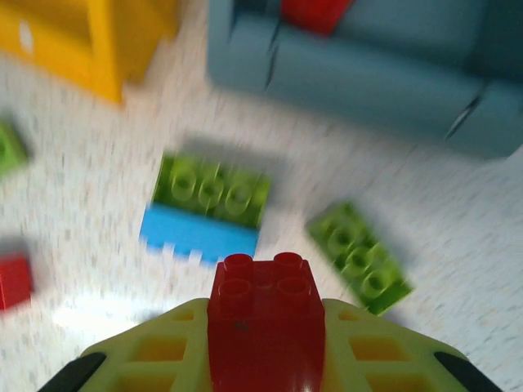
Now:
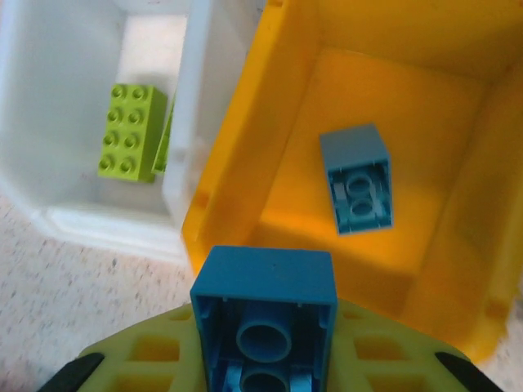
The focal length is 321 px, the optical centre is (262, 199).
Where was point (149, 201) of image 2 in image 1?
out of view
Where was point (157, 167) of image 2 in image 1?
out of view
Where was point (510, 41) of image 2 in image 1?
out of view
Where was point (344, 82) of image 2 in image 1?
out of view
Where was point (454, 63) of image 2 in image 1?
out of view
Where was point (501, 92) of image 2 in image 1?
out of view
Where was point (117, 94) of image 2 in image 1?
out of view
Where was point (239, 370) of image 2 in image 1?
moved
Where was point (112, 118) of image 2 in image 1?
out of view
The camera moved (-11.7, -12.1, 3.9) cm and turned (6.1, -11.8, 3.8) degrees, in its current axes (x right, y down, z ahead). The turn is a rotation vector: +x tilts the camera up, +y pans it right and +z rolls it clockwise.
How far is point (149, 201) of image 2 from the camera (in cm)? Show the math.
Same point in image 1: out of view, so can't triangulate
Depth by eye ~ 22.1 cm
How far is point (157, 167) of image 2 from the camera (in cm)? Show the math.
Same point in image 1: out of view, so can't triangulate
Depth by eye ~ 20.9 cm
